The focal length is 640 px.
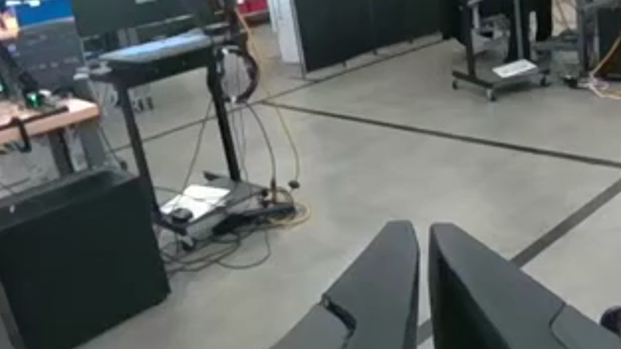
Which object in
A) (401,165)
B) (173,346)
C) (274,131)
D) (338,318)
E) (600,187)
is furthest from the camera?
(274,131)

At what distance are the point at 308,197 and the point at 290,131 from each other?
1216 millimetres

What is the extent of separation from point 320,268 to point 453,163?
1.253 m

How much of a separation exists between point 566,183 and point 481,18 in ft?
7.326

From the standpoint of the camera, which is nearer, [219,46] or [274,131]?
[219,46]

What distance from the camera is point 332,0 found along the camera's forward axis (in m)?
5.825

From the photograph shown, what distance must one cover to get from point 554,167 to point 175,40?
2163 mm

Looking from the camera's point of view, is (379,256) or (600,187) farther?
(600,187)

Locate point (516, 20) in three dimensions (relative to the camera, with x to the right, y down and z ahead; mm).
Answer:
(1618, -1204, 4866)

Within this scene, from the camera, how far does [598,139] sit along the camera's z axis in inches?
145.48

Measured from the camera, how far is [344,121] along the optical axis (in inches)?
192.58

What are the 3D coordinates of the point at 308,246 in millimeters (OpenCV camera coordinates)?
(-3, 350, 3180)

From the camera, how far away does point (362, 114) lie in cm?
496.4

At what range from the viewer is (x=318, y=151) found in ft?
14.411

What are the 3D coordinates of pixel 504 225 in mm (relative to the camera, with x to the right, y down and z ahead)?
(915, 237, 2972)

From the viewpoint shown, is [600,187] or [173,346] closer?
[173,346]

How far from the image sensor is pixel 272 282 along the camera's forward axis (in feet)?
9.583

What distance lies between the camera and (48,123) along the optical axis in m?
2.810

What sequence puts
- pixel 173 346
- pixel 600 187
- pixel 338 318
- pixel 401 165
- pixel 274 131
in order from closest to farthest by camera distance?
1. pixel 338 318
2. pixel 173 346
3. pixel 600 187
4. pixel 401 165
5. pixel 274 131

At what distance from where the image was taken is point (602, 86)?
452.1 centimetres

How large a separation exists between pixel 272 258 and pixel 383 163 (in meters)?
1.170

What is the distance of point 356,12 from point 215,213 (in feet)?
10.148

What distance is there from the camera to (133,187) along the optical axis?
9.204 feet
